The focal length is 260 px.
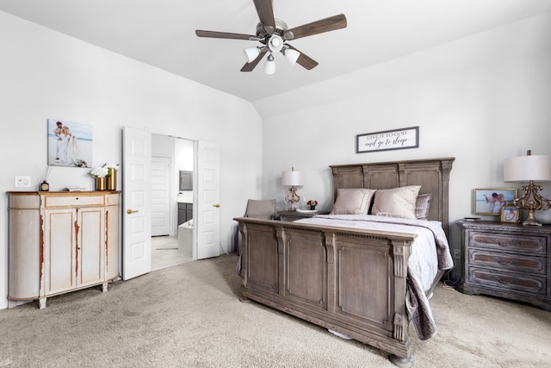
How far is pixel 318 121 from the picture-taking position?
16.0 feet

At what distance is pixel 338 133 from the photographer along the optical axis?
462 centimetres

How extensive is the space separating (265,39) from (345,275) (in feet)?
7.17

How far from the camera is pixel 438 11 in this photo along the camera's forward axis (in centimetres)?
267

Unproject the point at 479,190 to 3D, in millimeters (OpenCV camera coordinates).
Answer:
(2599, 77, 3283)

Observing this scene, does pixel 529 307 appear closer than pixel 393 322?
No

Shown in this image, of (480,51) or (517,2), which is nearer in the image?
(517,2)

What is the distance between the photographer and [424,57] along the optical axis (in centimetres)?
348

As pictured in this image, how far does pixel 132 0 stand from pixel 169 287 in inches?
126

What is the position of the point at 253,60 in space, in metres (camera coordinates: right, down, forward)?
(-0.23, -1.28, 2.69)

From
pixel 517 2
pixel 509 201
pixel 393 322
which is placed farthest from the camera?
pixel 509 201

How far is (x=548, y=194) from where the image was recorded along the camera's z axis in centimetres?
291

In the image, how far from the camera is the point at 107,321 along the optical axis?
242 centimetres

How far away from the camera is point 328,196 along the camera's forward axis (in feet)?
15.7

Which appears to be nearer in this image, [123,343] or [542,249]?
[123,343]

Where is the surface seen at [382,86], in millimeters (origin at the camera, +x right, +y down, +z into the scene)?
(1686, -1530, 4062)

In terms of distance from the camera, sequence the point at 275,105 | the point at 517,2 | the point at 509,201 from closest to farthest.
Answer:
the point at 517,2, the point at 509,201, the point at 275,105

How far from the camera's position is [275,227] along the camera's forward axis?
98.8 inches

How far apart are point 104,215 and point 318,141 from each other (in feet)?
11.8

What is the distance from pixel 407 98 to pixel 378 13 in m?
1.58

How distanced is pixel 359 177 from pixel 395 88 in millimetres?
1478

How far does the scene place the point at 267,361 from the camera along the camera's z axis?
1.84 meters

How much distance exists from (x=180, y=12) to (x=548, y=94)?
419cm
